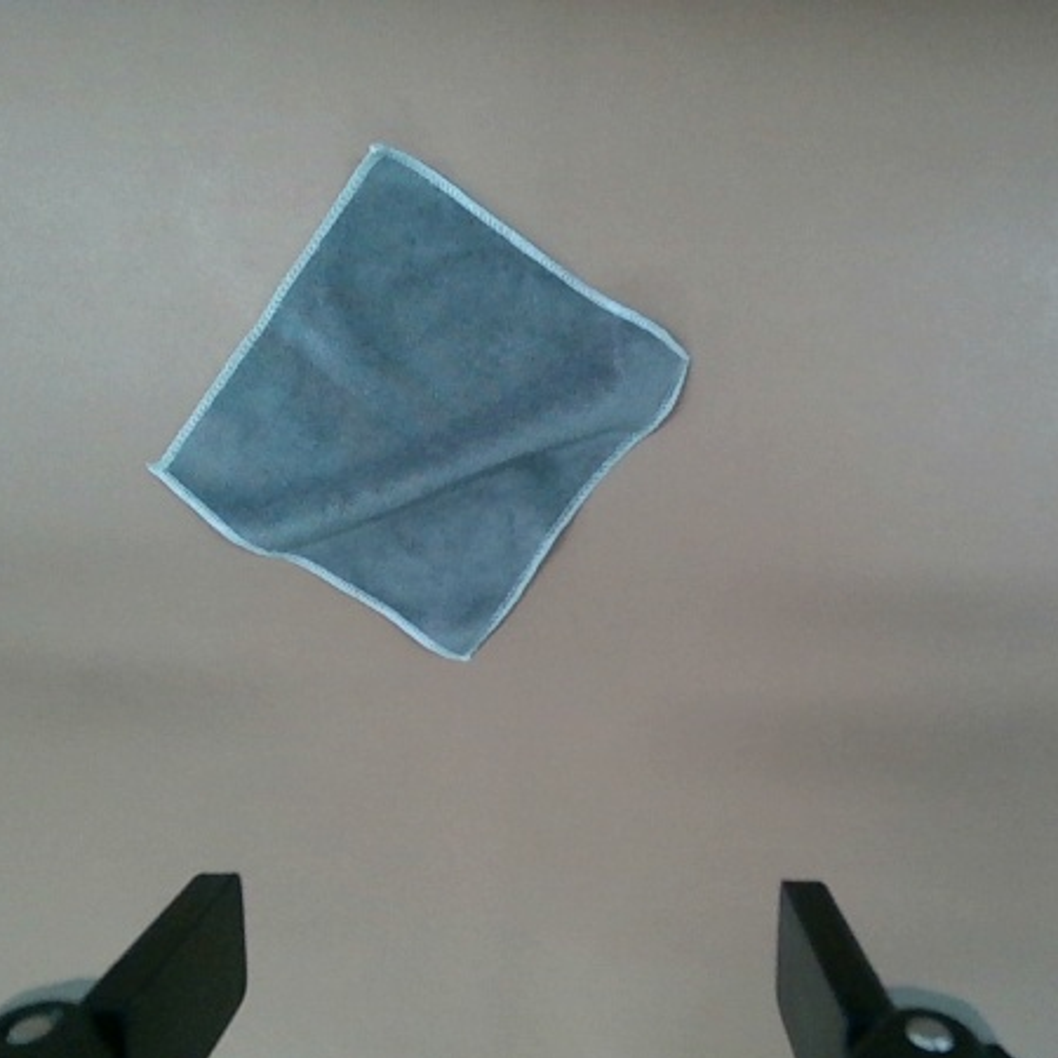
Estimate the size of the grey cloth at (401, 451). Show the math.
True size ≈ 23.2 cm
Edges: (317, 573), (539, 252)
Apparent size = √((539 - 317)² + (573 - 252)²) = 390 px
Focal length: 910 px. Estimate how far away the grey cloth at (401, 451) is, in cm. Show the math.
Depth = focal length · true size / apparent size = 910 · 23.2 / 390 = 54.1 cm
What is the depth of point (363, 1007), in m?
0.611
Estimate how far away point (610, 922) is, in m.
0.593
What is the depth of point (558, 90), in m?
0.504
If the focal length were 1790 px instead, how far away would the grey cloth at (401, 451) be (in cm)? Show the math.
Depth = focal length · true size / apparent size = 1790 · 23.2 / 390 = 106.5 cm
